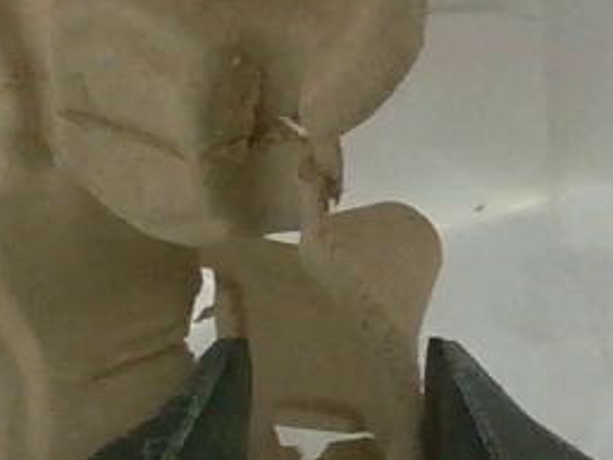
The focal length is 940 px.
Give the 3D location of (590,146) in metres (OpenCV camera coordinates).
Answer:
(0.073, -0.021, 0.235)

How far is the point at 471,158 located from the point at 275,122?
0.122m

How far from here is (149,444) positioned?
3.93 inches

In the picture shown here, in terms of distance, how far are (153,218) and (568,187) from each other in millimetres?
144

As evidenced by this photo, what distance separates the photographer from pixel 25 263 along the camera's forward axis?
14.4cm

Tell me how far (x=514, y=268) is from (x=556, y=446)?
0.168 meters

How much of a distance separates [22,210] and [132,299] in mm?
23

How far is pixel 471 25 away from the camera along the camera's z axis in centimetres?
21.5

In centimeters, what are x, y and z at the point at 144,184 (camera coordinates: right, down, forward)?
(-2.2, -0.6, 13.1)

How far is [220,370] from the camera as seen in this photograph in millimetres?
126

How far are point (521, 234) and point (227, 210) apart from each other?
14.3 centimetres

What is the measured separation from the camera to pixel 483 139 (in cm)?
23.5

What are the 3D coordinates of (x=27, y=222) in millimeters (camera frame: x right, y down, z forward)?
(-42, -1, 143)

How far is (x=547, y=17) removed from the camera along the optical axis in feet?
0.698

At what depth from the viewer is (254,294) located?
0.146 metres

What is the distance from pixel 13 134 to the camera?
0.140 meters

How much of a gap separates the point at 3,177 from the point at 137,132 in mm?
27

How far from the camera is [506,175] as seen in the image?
243mm
